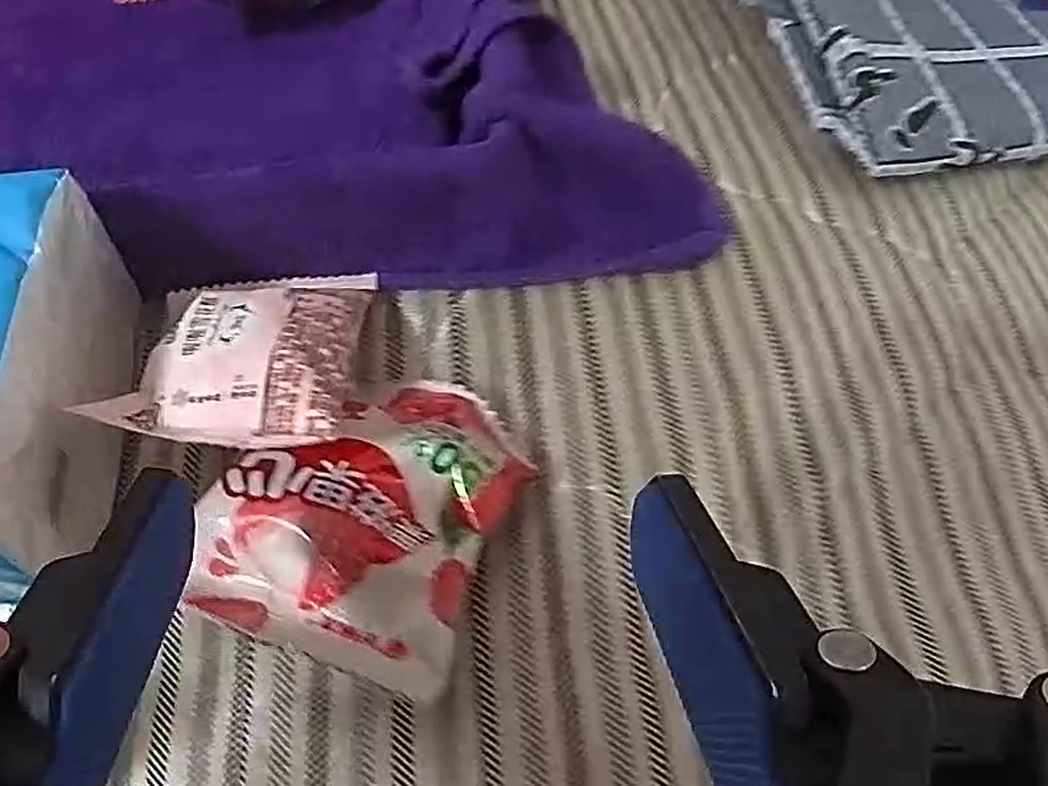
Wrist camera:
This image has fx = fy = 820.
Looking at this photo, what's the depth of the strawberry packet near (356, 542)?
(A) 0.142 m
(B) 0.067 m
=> (A)
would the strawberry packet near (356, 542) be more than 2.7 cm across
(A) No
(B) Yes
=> (B)
